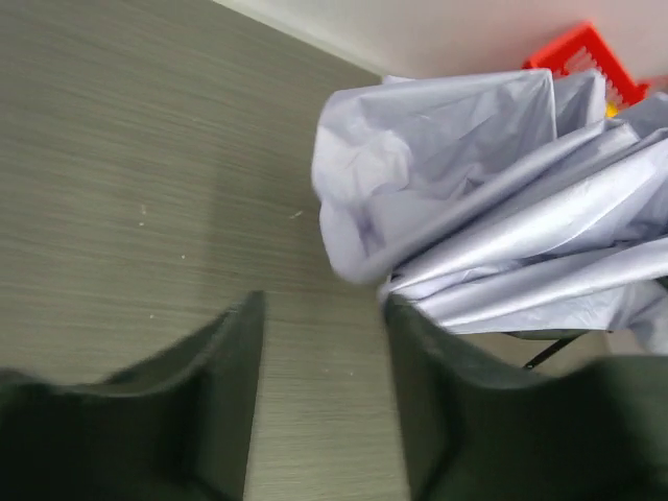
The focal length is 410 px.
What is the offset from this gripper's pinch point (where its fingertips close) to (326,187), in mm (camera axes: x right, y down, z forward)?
(-3, -64, 139)

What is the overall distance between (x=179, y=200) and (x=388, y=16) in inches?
18.80

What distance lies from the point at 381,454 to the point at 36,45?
23.82 inches

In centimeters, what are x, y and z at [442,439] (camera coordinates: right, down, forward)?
(1.9, 3.4, 7.4)

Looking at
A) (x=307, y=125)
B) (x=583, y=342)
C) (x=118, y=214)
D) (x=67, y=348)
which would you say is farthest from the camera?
(x=583, y=342)

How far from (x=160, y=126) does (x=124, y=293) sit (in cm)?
20.8

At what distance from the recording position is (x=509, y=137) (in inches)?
10.86

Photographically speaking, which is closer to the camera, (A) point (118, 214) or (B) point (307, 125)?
(A) point (118, 214)

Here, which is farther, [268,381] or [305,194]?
[305,194]

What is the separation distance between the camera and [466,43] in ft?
2.39

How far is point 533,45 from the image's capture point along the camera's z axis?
733mm

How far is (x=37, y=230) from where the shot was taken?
385 mm

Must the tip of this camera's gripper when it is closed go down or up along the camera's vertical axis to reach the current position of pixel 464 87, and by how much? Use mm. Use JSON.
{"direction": "up", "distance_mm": 132}

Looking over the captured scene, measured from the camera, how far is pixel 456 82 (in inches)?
11.01

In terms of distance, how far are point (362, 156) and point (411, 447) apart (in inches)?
8.96

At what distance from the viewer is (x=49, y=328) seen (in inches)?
14.32

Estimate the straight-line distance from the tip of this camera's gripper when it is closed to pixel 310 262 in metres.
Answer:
0.38

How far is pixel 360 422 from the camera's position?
0.48 meters

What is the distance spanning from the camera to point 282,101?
59.6 cm

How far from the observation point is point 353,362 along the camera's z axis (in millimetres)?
504

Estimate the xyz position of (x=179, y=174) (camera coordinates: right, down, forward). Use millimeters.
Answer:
(-182, -91, 477)

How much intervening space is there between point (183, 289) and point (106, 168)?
15.5 centimetres

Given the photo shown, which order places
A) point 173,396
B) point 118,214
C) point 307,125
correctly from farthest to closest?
point 307,125
point 118,214
point 173,396

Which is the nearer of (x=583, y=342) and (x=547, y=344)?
(x=547, y=344)

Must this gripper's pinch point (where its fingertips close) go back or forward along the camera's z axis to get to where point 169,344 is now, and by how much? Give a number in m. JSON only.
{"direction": "forward", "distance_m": 0.259}

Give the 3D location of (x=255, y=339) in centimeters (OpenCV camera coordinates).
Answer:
(-2.5, 2.7, 12.9)

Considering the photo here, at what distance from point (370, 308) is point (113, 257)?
12.17 inches
